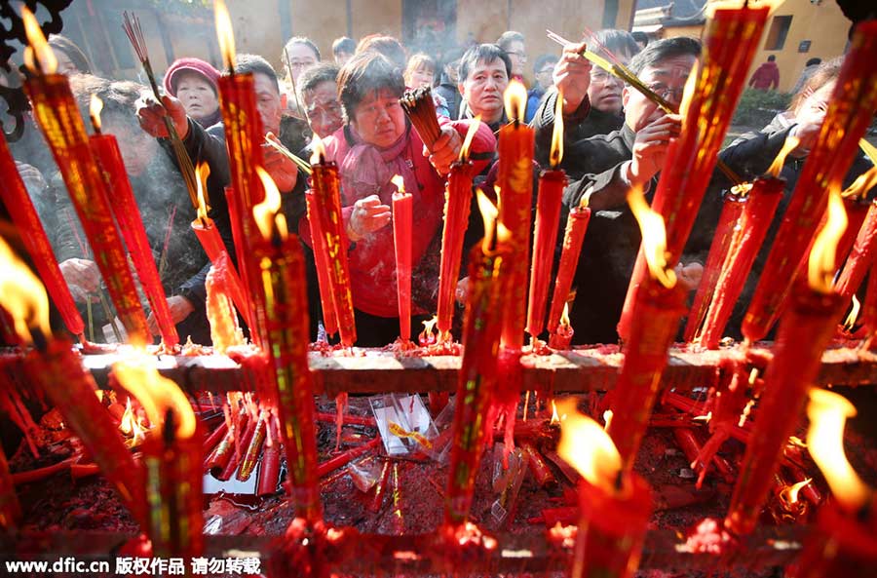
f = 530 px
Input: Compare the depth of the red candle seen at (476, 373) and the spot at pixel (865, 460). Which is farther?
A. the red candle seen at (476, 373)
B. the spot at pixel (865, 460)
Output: B. the spot at pixel (865, 460)
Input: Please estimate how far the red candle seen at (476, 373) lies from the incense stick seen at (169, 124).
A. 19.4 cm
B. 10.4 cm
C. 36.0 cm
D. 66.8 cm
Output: D. 66.8 cm
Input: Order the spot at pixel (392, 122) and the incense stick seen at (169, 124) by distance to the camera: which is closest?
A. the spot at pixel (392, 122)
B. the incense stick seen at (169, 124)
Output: B. the incense stick seen at (169, 124)
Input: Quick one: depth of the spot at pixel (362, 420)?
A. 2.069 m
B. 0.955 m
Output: B. 0.955 m
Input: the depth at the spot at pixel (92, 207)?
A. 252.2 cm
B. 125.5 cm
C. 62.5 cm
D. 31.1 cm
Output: C. 62.5 cm
